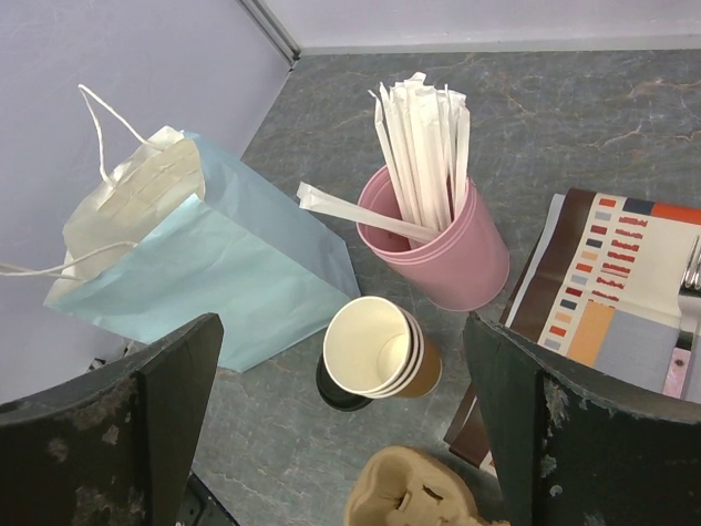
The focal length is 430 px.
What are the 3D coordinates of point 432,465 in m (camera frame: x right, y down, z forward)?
(0.070, 0.174, 0.370)

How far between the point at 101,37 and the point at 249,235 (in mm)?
515

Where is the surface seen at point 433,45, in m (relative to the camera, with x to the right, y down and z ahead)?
(0.130, -0.339, 0.673)

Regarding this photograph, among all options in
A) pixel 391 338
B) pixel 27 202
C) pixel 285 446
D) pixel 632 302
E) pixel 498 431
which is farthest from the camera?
pixel 27 202

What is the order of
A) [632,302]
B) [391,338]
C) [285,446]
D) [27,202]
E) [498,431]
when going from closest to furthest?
1. [498,431]
2. [632,302]
3. [391,338]
4. [285,446]
5. [27,202]

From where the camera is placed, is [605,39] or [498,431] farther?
[605,39]

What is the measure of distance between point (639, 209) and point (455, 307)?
0.657 feet

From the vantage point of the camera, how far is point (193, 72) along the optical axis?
2.559 ft

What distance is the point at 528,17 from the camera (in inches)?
22.24

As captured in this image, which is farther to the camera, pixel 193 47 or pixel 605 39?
pixel 193 47

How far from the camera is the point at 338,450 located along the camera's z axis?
487mm

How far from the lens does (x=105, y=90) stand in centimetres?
68.5

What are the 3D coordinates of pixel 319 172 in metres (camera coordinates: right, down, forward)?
(-0.049, -0.145, 0.691)

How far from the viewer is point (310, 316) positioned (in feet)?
1.718

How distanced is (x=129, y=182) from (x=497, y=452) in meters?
0.478

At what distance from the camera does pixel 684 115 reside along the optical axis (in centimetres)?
44.1

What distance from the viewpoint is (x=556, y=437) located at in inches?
3.38

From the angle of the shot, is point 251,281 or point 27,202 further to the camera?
point 27,202

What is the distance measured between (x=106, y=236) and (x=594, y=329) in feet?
1.711

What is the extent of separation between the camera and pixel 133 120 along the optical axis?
72.9 centimetres

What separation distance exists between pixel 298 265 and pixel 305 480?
0.251m

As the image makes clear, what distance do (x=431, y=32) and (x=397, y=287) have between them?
1.377 ft

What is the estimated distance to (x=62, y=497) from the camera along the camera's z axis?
0.067 m
